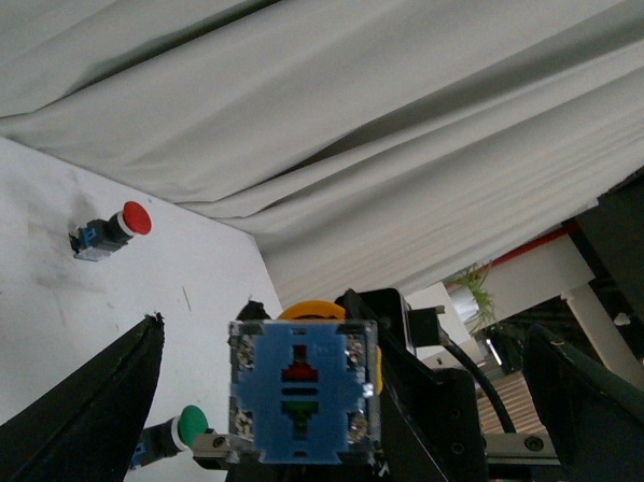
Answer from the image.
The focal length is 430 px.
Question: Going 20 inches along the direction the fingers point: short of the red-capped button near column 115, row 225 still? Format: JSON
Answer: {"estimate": false}

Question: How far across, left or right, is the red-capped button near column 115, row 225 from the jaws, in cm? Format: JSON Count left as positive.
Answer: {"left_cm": 19.3}

